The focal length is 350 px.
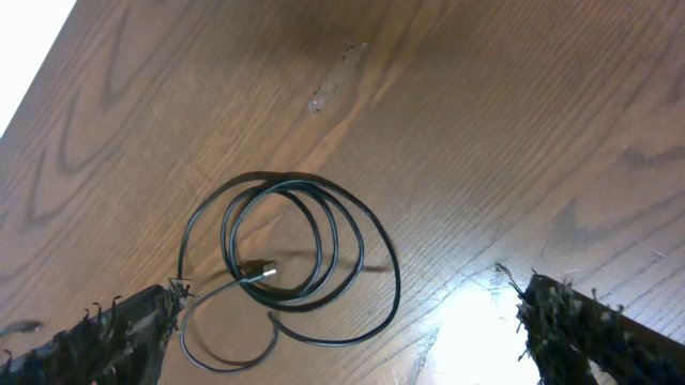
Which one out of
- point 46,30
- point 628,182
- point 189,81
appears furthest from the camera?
point 46,30

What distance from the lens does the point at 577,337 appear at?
7.0 centimetres

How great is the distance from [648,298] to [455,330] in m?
0.153

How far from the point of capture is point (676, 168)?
0.265 metres

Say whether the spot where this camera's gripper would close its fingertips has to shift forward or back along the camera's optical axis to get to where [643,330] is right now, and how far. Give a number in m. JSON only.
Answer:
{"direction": "back", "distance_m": 0.032}

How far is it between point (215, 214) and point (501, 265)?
284mm

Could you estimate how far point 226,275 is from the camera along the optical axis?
14.61 inches

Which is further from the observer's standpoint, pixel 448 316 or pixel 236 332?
pixel 236 332

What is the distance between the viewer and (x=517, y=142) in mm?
291

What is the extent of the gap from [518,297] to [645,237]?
0.352 feet

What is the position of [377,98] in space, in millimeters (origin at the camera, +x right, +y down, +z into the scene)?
(35, -84, 319)

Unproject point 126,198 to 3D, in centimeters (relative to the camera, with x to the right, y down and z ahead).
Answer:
(-24.5, 0.9, 39.7)

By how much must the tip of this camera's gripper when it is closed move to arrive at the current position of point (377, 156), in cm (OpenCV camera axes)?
(3.5, -6.6, 22.7)

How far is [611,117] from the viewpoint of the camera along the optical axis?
0.896 feet

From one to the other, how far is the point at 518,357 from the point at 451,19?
302 mm

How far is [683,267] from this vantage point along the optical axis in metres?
0.268

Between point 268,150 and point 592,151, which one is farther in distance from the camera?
point 268,150

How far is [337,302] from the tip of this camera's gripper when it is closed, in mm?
258

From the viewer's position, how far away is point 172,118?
375 millimetres

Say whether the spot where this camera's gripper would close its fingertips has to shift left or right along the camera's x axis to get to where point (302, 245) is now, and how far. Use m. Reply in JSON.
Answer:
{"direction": "left", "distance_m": 0.037}

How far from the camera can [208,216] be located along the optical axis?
1.219 ft

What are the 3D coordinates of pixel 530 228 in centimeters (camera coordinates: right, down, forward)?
(16.2, 3.2, 29.4)

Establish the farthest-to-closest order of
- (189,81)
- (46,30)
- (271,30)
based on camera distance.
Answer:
(46,30) → (189,81) → (271,30)

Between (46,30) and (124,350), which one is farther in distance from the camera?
(46,30)

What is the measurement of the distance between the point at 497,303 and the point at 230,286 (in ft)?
0.832

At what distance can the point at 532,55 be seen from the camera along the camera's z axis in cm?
28.4

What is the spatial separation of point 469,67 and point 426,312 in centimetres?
22.2
